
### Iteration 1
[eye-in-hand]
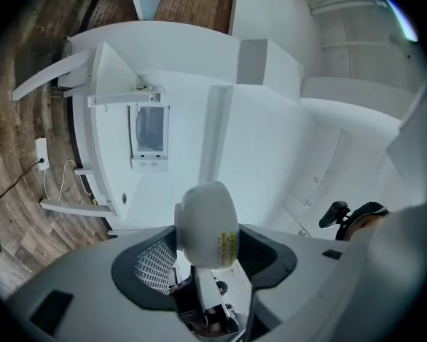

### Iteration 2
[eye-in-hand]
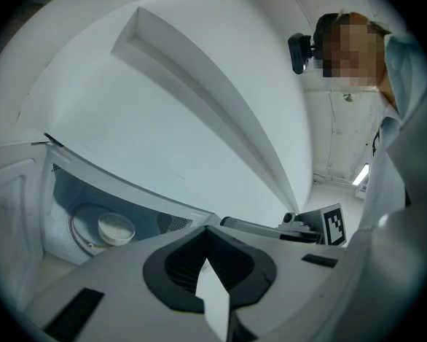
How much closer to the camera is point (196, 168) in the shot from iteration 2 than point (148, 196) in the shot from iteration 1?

54.3 centimetres

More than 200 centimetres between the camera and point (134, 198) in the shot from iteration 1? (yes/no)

No

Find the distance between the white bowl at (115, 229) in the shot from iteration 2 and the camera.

19.6 centimetres

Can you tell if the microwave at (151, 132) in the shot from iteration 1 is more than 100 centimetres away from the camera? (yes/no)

No

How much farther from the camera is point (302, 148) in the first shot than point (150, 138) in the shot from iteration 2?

99.7 centimetres

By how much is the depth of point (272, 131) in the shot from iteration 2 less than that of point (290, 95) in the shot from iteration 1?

9.6 centimetres

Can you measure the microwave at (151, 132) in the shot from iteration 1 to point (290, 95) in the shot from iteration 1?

111.1 centimetres

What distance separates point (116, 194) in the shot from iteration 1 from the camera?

40.0 centimetres

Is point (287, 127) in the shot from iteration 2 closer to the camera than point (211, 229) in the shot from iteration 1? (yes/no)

No

